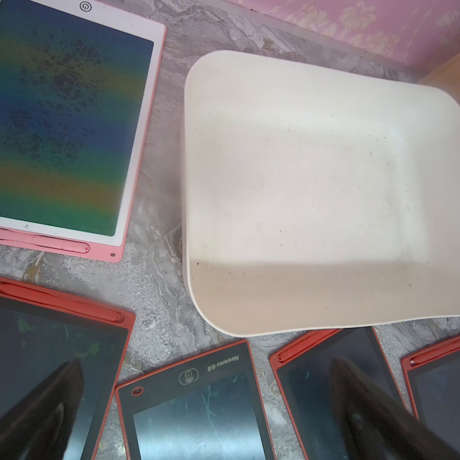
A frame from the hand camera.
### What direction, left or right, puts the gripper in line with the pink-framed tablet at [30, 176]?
left

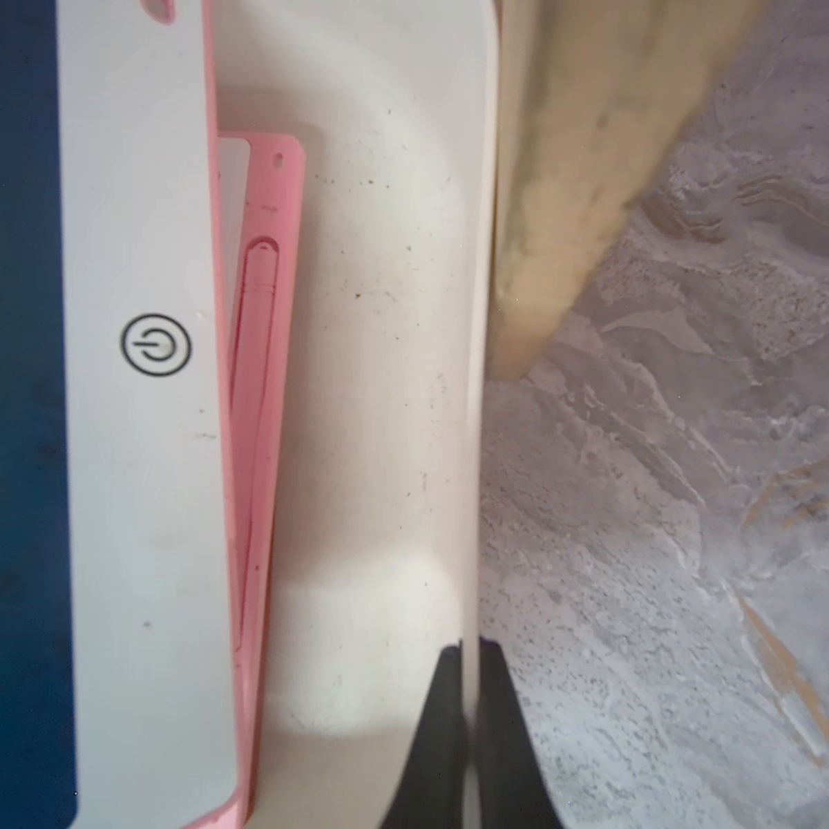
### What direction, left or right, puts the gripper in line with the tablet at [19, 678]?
left

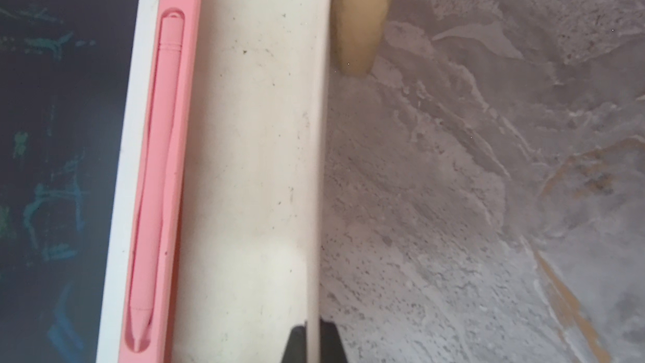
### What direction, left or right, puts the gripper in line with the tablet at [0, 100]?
left

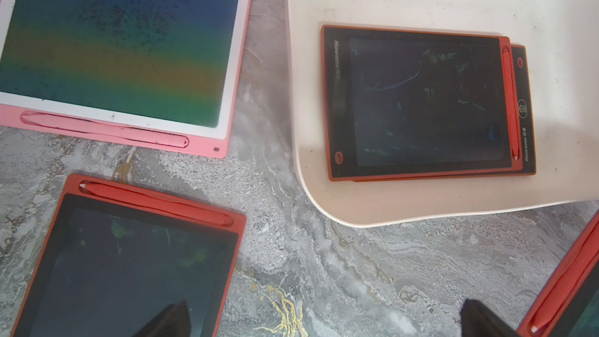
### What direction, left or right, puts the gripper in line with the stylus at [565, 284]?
right

